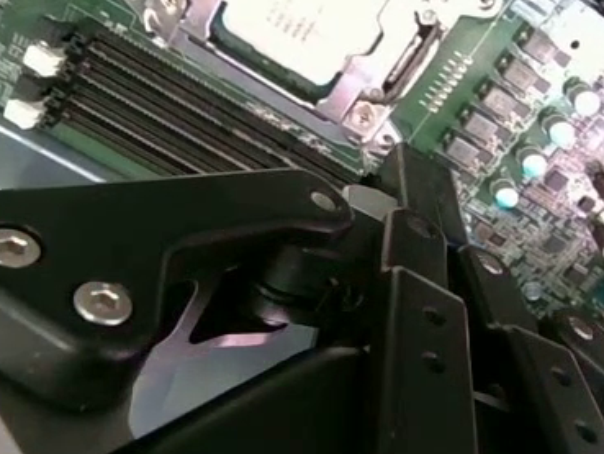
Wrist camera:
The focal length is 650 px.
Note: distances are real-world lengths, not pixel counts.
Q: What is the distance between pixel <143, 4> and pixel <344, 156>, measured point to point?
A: About 8.1 cm.
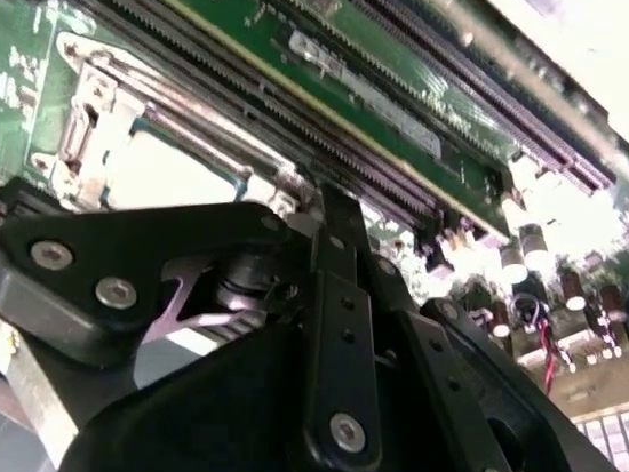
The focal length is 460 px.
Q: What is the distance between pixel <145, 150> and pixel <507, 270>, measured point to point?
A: About 13.1 cm.
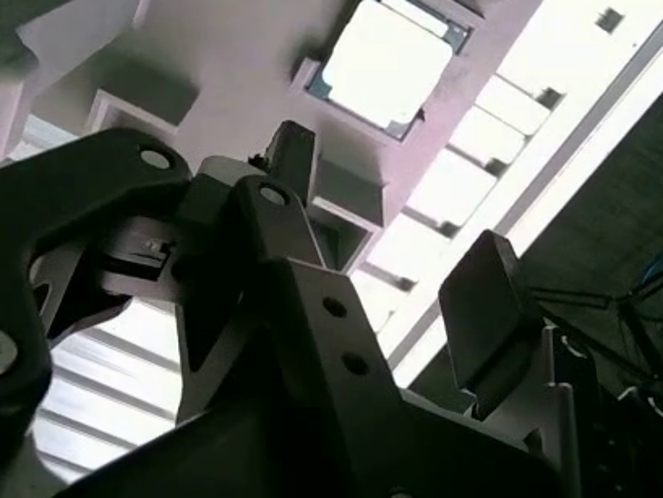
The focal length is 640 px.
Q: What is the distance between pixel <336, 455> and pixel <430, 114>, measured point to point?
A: About 23.4 cm.
